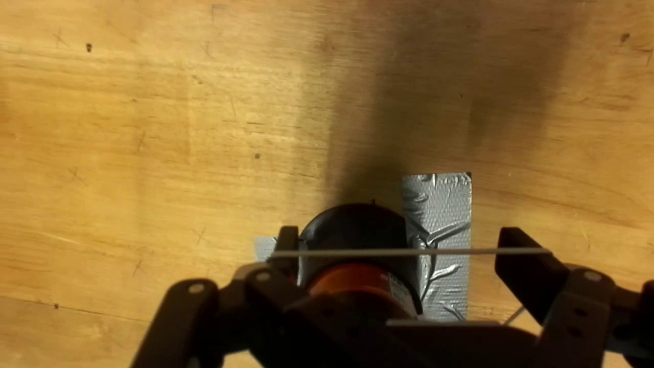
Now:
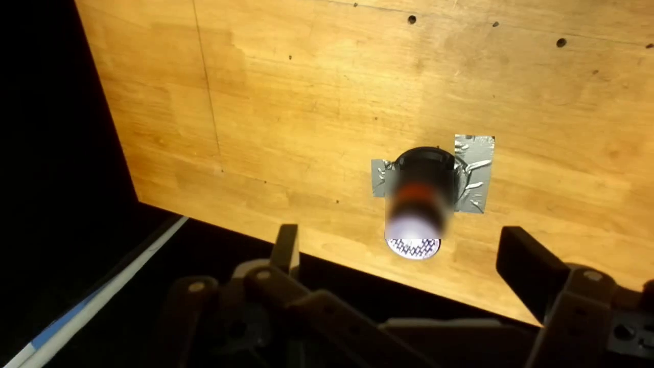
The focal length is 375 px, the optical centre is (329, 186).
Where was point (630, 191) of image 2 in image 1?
out of view
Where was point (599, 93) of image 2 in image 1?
[635, 75]
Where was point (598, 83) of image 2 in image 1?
[631, 58]
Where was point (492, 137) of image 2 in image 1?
[467, 174]
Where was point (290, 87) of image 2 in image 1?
[94, 106]
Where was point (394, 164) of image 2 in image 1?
[298, 242]
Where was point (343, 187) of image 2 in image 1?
hidden
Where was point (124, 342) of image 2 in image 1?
out of view
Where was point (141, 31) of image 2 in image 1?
out of view
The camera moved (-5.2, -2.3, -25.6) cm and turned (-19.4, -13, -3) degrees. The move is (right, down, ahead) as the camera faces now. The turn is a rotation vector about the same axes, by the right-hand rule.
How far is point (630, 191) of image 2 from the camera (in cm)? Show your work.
Match in image 1: out of view, so can't triangulate
Depth by eye ≈ 45.4 cm
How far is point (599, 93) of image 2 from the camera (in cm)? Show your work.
Match in image 1: (635, 75)
Lens distortion: small
Without the rotation = (635, 75) rotated by (19.4, 13, 3) degrees = (925, -121)
Shift in x = 925 - 599 = 326 px
Pixels from centre = 925 - 329 = 596 px
Depth = (focal length · move right - pixels from centre · move ahead) / shift = (375 · (-5.2) - 596 · (-25.6)) / 326 = (-1950 - (-15257.6)) / 326 = 13307.6 / 326 = 40.8 cm
